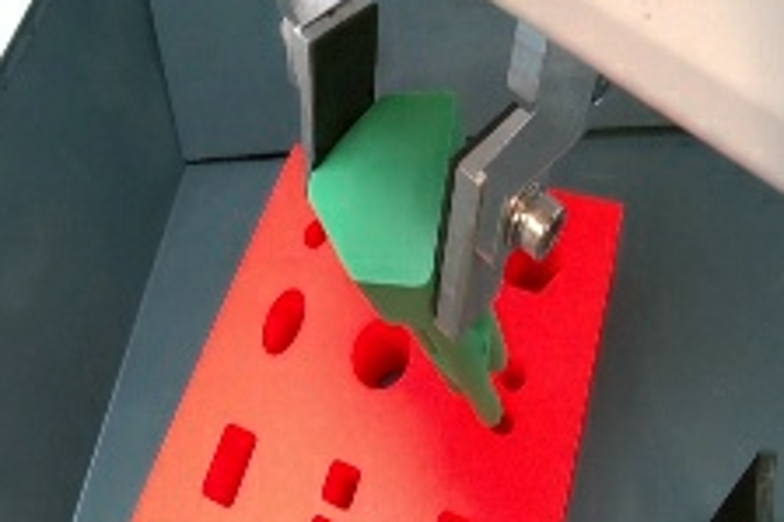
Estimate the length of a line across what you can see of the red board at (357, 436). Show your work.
Actual size ≈ 22.8 cm
Edge pixels: (183, 401), (567, 480)
Size in pixels = sqrt((567 - 183)^2 + (480 - 401)^2) = 392 px
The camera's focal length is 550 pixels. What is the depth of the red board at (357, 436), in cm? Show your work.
Distance = focal length * actual size / size in pixels = 550 * 22.8 / 392 = 32.0 cm
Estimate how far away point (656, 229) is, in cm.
36.0
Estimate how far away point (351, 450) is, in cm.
30.4
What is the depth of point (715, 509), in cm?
28.9
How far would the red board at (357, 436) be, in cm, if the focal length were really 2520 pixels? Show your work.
Distance = focal length * actual size / size in pixels = 2520 * 22.8 / 392 = 146.6 cm
